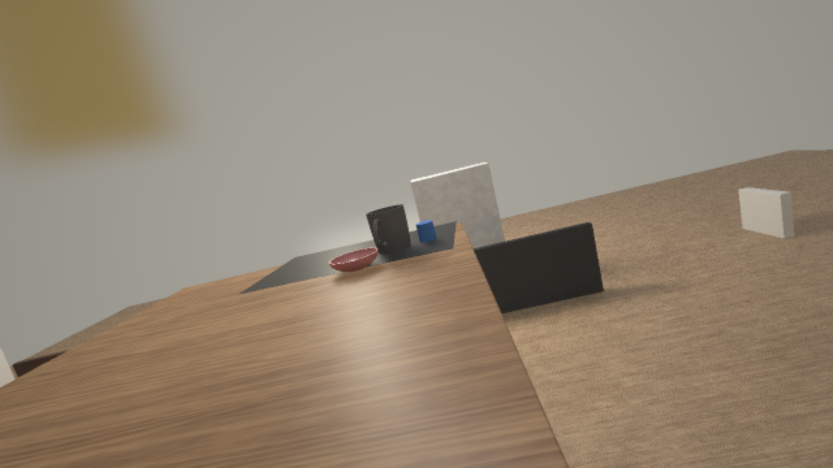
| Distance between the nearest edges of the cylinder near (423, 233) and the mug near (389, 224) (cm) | 1.8 centimeters |
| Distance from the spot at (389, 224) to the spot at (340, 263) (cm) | 15.7 centimeters |
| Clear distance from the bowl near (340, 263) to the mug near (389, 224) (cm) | 1.0 centimeters |
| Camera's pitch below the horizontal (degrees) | 10 deg |
